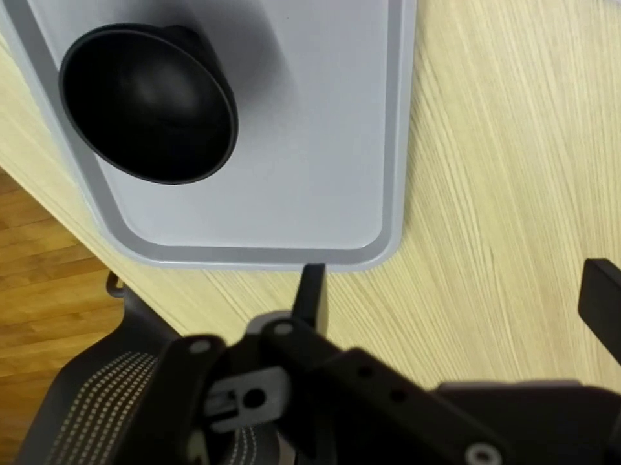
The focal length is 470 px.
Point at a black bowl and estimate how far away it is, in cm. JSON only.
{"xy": [154, 110], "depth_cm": 38.3}
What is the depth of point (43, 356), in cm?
193.3
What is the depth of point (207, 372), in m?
0.097
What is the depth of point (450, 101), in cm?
39.3
